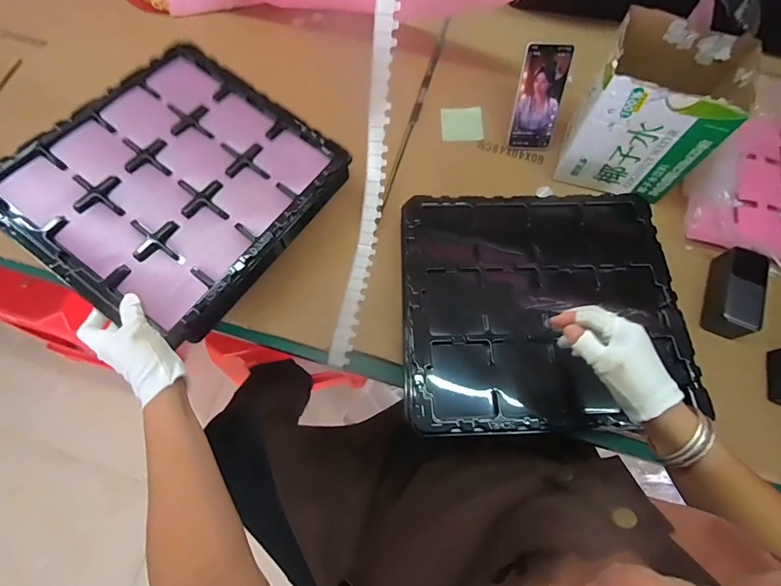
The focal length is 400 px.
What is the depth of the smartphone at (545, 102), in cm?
68.5
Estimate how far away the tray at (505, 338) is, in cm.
58.5
